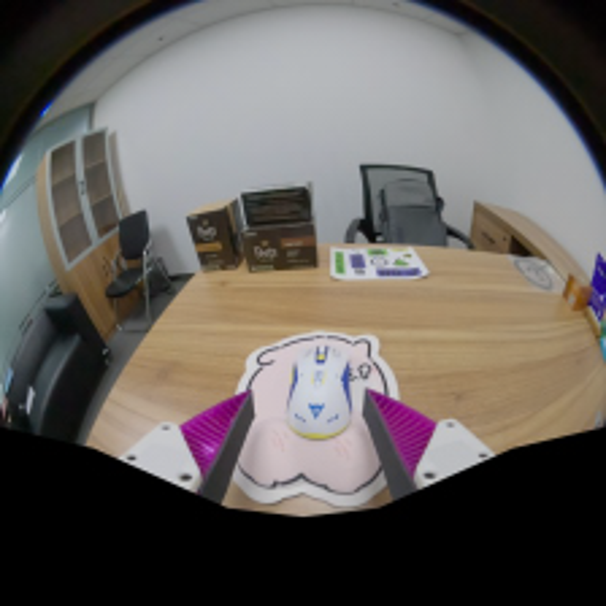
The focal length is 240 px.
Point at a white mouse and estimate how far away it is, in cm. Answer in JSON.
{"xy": [317, 401], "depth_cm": 20.8}
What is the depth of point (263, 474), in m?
0.174
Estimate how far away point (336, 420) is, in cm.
20.4
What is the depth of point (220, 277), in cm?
52.1
